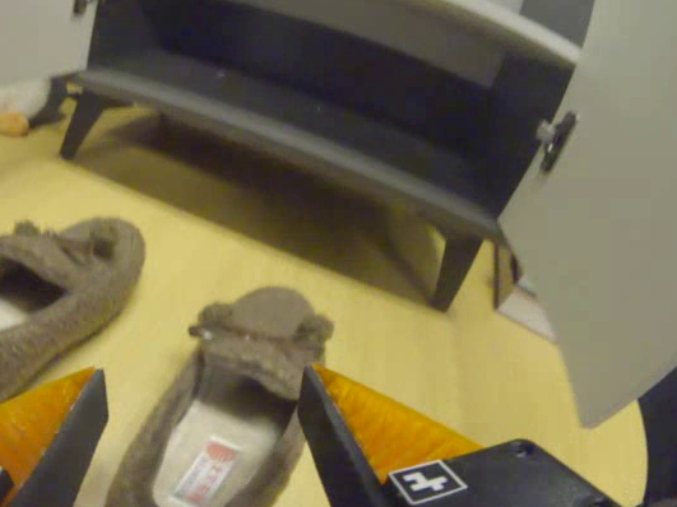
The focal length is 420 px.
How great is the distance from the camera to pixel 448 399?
12.65 inches

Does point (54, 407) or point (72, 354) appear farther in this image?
point (72, 354)

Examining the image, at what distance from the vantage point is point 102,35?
32.6cm

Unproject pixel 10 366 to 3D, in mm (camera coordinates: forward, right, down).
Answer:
(138, -146, 67)

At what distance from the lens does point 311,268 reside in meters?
0.402

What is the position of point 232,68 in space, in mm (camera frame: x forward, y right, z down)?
(521, -138, -306)

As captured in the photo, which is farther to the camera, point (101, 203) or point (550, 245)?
point (101, 203)

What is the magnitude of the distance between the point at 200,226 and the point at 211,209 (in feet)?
0.127

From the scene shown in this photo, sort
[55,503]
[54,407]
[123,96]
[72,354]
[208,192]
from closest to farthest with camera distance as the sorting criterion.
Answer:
[55,503] → [54,407] → [72,354] → [123,96] → [208,192]

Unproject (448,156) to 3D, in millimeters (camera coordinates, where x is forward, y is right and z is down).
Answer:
(520, 153, -140)

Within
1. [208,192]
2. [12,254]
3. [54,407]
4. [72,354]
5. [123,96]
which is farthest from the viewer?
[208,192]

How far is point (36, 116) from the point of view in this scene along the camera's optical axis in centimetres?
40.2

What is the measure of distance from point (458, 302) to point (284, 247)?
0.209 m

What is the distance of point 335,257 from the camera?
16.97 inches

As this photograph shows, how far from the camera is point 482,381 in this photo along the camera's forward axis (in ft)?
1.167

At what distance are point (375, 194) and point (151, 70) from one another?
308mm

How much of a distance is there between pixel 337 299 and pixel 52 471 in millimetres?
314

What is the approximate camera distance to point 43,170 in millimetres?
361

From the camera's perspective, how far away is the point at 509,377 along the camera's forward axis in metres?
0.375

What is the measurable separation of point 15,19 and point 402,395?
1.546 ft

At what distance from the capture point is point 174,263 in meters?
0.330

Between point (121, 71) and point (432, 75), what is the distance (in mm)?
419

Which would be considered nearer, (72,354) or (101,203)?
(72,354)
